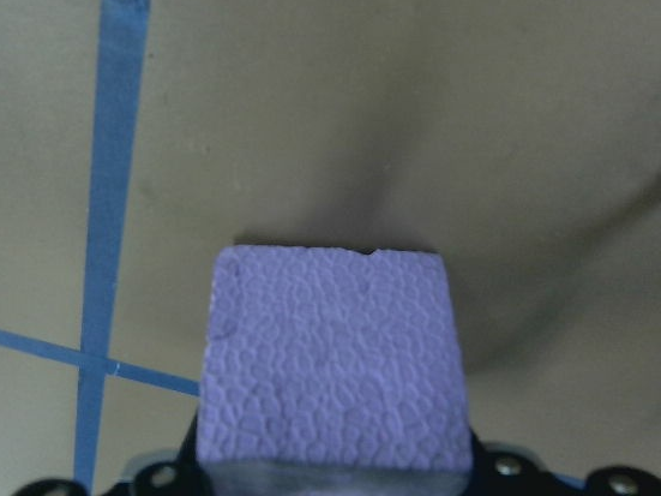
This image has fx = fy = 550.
For my lab report, what is the width of the purple block seen at 334,357? Answer in cm.
5.9 cm.
Depth to the purple block seen at 334,357, please. Answer in cm.
12.6 cm.
